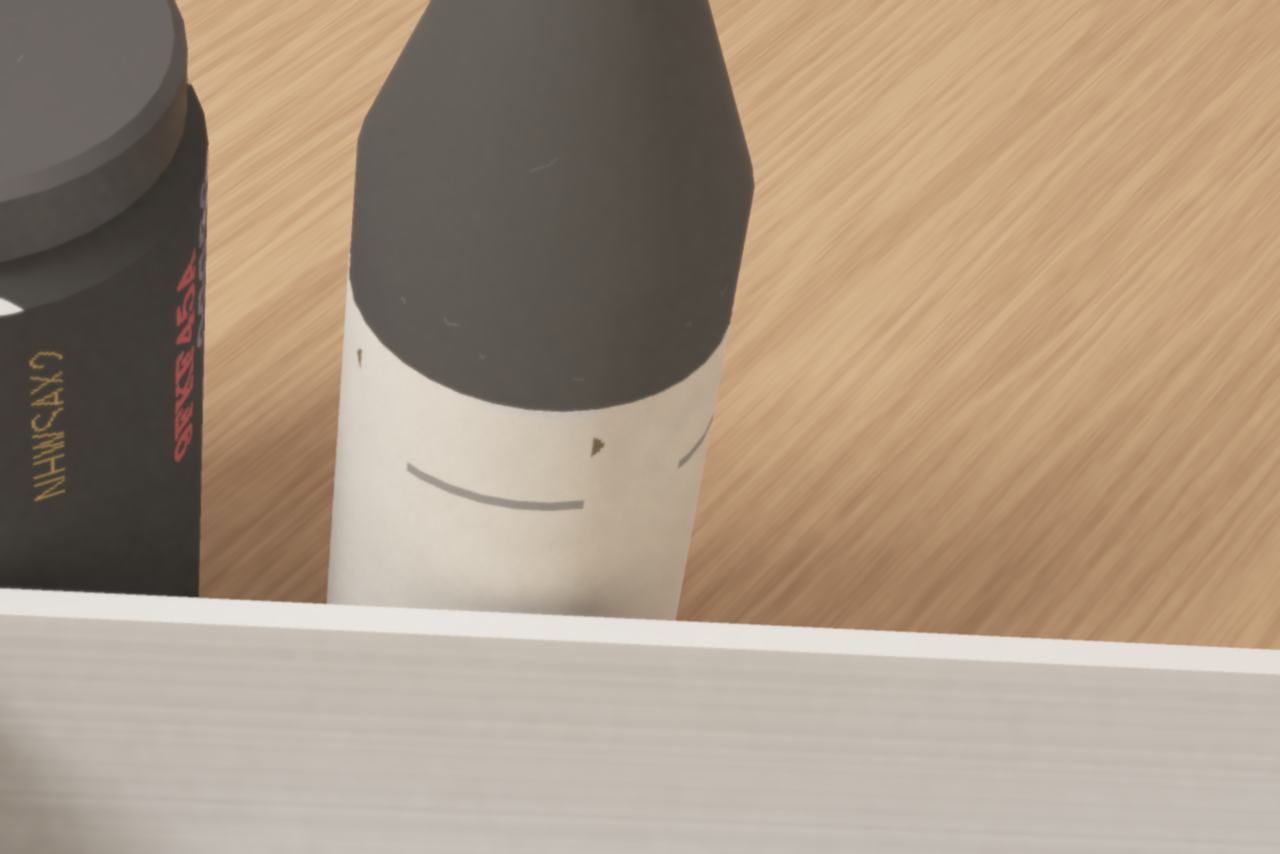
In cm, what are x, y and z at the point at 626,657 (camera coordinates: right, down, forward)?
(-0.2, 3.6, 46.5)

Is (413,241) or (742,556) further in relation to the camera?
(742,556)

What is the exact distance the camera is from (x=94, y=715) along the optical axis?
470 millimetres

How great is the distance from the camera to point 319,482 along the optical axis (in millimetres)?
586

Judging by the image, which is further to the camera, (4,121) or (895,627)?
(895,627)

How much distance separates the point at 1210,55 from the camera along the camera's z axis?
72.6 cm

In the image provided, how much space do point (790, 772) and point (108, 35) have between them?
161 millimetres

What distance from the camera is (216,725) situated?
1.550ft

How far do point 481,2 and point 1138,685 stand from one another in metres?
0.16

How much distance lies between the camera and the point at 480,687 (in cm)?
46.9

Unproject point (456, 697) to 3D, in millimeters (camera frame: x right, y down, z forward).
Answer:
(-29, 43, 470)

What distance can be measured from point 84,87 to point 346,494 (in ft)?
0.27

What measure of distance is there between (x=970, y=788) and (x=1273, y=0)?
0.32 metres

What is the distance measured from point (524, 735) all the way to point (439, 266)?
0.09 m

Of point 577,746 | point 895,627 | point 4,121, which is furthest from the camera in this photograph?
point 895,627

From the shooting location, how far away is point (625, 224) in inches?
16.62

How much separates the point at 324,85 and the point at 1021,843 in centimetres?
26.6

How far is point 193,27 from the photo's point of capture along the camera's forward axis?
686 mm

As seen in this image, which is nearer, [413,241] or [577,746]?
[413,241]

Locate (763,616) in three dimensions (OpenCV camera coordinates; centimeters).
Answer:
(2.4, 3.7, 57.4)

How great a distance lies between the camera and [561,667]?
1.530 feet

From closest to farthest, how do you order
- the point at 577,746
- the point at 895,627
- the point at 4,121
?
the point at 4,121 → the point at 577,746 → the point at 895,627

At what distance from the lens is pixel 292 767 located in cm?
48.1
